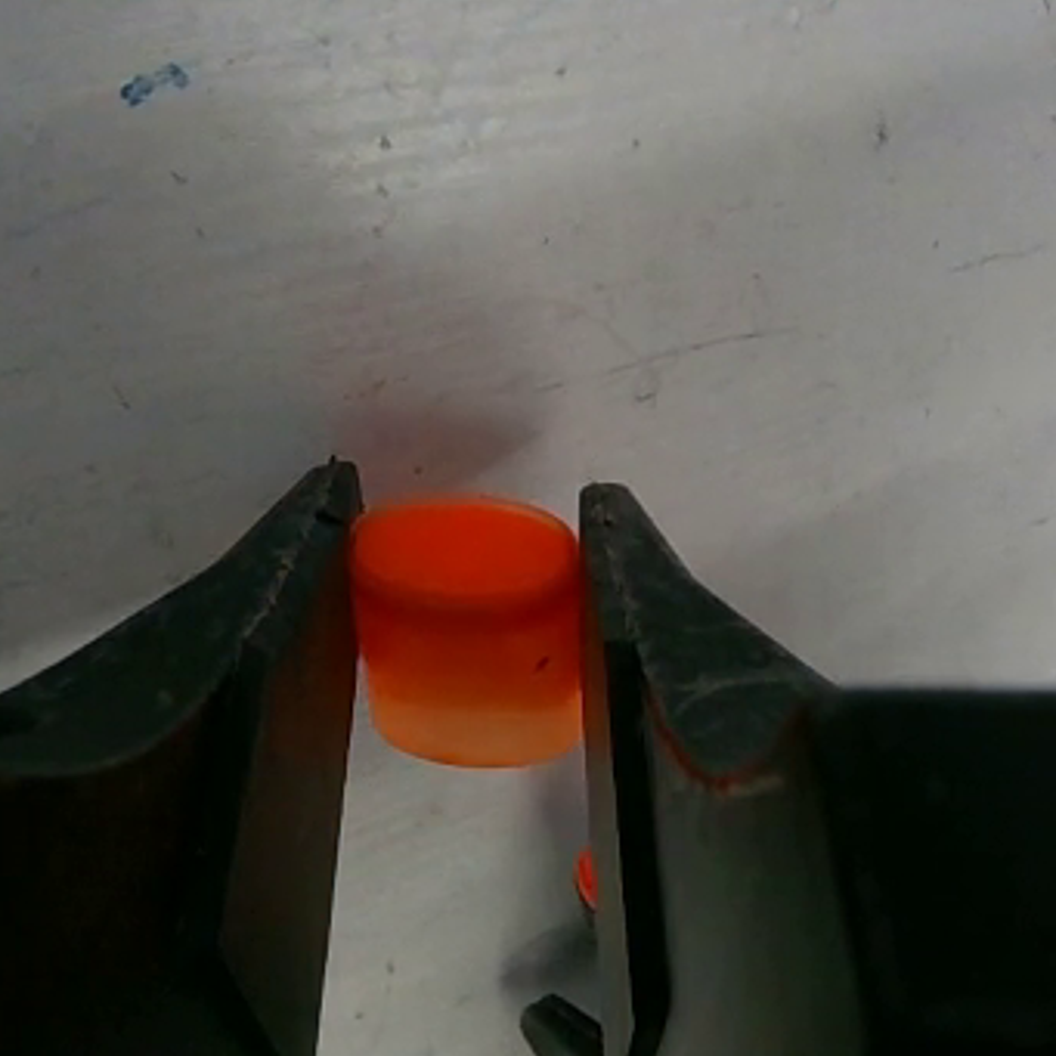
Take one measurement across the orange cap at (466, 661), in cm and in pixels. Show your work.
True span: about 3.1 cm
Opposite edges: (466, 500), (466, 766)
Span in the image = 766 - 500 = 266 px
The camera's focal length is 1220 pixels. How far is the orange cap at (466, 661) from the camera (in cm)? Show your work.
Distance = focal length * true span / span in the image = 1220 * 3.1 / 266 = 14.2 cm
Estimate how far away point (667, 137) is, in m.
0.152
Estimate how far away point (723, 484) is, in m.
0.182
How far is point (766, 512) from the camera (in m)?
0.188
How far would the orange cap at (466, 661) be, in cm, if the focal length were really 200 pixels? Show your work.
Distance = focal length * true span / span in the image = 200 * 3.1 / 266 = 2.3 cm
